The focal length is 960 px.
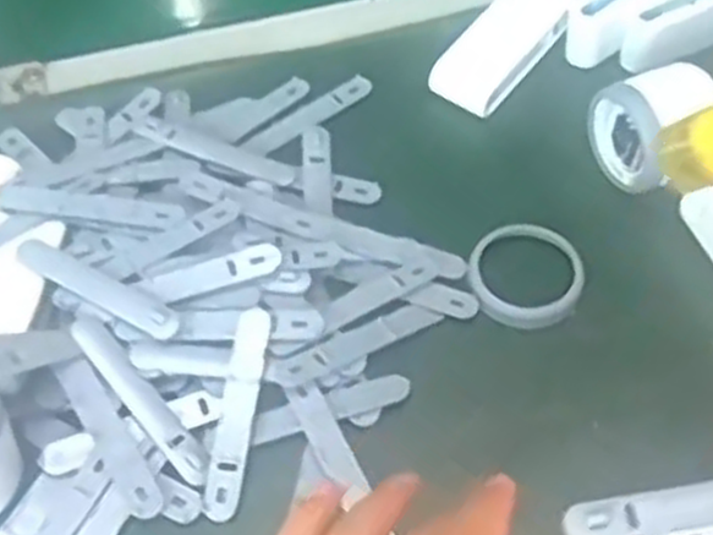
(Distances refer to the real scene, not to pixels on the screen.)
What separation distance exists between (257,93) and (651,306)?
257mm

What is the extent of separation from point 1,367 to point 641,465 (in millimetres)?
292

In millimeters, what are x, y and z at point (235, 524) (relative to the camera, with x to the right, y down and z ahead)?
(-52, 110, 413)

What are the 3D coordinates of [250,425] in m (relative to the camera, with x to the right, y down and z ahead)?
(-0.047, 0.070, 0.429)

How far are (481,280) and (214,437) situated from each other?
15.0 cm

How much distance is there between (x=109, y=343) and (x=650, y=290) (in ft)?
0.863

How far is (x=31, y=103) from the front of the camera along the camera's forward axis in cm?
56.5

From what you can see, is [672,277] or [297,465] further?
[672,277]

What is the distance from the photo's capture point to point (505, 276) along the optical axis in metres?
0.480

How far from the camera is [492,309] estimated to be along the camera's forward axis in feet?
1.537

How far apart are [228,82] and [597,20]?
21.7 cm

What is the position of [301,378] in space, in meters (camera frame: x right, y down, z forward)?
(-0.025, 0.051, 0.438)

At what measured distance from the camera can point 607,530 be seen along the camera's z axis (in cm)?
31.4

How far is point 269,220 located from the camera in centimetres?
48.6

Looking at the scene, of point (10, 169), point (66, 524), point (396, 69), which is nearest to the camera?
point (66, 524)

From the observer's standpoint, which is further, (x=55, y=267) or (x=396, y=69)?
(x=396, y=69)

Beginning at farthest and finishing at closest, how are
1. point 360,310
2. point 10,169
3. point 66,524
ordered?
1. point 10,169
2. point 360,310
3. point 66,524

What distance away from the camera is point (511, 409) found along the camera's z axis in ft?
1.493

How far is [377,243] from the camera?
485mm

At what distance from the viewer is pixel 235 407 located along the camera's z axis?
1.421 ft

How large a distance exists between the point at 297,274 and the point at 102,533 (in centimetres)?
14.5

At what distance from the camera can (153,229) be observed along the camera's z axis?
1.575 ft

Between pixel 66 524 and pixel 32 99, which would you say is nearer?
pixel 66 524
